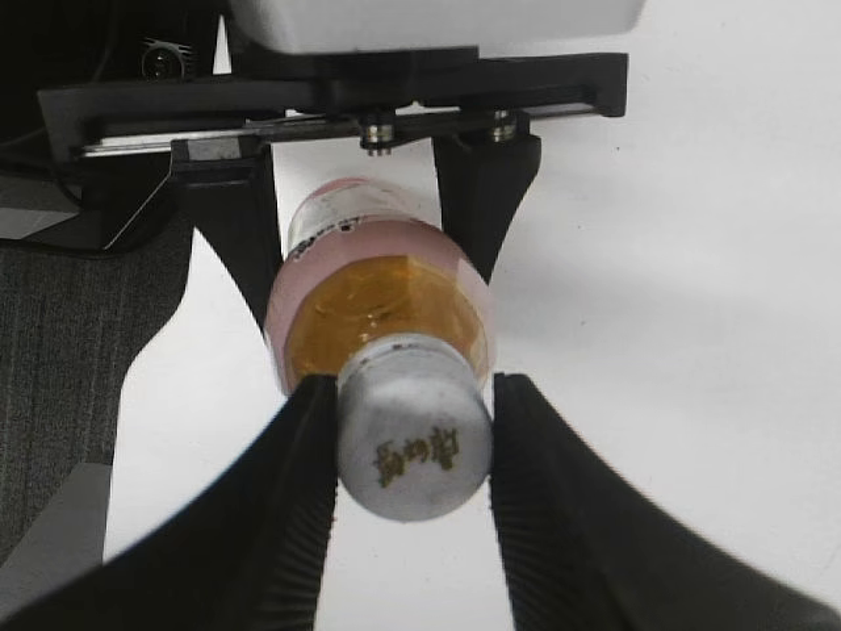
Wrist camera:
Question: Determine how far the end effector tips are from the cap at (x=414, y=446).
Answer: 8 mm

